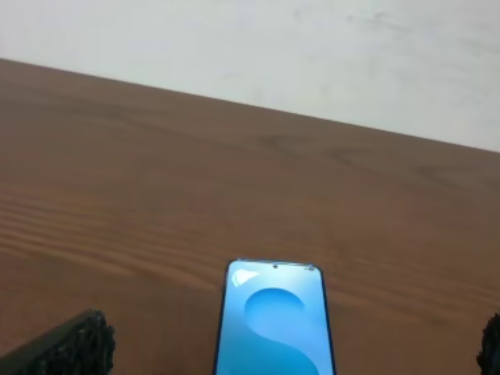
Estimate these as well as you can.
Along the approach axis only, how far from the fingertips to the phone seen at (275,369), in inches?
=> 4.6 inches
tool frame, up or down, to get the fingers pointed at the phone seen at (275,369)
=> down
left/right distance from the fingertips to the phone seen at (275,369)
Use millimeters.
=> 15 millimeters to the left
